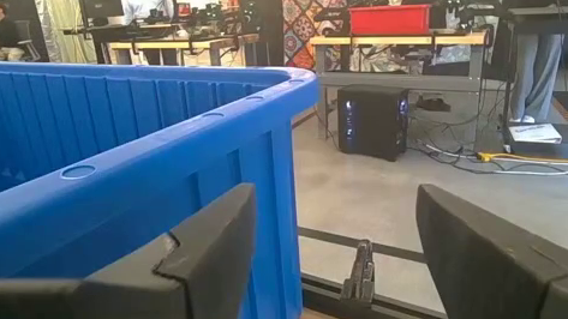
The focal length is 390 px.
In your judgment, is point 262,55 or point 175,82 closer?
point 175,82

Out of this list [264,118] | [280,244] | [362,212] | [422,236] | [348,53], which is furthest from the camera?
[348,53]

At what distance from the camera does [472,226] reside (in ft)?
0.25

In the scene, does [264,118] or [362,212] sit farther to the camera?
[362,212]

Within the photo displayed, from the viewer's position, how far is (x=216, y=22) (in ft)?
12.14

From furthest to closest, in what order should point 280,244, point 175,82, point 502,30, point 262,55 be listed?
point 262,55 → point 502,30 → point 175,82 → point 280,244

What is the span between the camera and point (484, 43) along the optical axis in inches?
97.36

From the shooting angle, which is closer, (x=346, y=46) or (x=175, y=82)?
(x=175, y=82)

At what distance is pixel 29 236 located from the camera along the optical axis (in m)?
0.12

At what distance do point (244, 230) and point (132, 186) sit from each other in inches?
2.86

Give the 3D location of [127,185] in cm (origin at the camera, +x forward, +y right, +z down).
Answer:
(14.2, -5.6, 0.9)

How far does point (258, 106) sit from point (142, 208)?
80mm

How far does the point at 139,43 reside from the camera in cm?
345.2

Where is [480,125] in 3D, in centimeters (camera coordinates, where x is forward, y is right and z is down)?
(302.5, 159.0, -27.7)

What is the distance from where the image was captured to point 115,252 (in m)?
0.15

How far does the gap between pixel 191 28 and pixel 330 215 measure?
235.6 centimetres

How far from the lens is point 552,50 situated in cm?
272.8

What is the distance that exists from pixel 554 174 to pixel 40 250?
2.90 m

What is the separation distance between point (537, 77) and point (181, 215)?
341.2cm

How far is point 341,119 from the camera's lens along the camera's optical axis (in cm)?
296.2

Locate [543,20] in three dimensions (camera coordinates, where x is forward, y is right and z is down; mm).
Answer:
(2445, 1740, -930)

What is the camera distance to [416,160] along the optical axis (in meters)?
2.76

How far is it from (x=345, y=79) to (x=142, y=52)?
191.8 centimetres
